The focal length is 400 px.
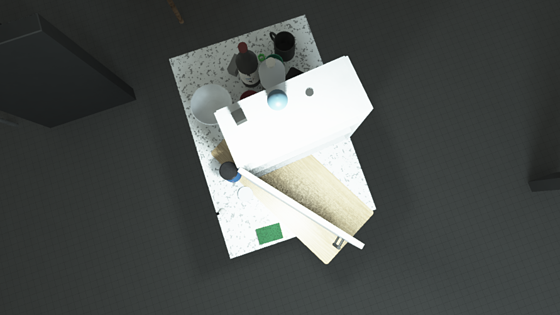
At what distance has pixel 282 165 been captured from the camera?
4.843 feet

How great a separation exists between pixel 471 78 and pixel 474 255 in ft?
3.52

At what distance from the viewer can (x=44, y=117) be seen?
2.28m

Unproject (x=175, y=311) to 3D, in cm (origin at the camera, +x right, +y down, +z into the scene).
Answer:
(-60.6, 89.3, 229.5)

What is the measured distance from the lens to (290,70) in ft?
5.03

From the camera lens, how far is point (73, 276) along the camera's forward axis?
2.33 metres

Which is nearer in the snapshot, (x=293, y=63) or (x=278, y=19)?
(x=293, y=63)

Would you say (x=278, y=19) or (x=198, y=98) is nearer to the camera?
(x=198, y=98)

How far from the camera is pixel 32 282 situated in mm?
2335

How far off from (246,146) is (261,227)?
18.58 inches

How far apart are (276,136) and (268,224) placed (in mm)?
504

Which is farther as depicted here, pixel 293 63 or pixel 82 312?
pixel 82 312

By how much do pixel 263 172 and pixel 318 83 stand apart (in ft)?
1.64

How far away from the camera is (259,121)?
1071 millimetres

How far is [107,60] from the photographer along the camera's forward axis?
251.4 cm

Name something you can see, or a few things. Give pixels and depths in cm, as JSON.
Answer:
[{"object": "mug", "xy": [284, 44], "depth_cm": 155.3}, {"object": "can", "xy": [229, 171], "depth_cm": 137.0}, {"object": "ball", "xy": [277, 100], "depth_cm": 102.0}, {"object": "bottle", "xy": [247, 66], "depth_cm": 133.4}]

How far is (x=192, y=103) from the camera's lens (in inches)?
58.45

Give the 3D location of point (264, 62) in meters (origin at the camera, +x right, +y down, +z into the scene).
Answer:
(-0.049, -0.305, 1.270)
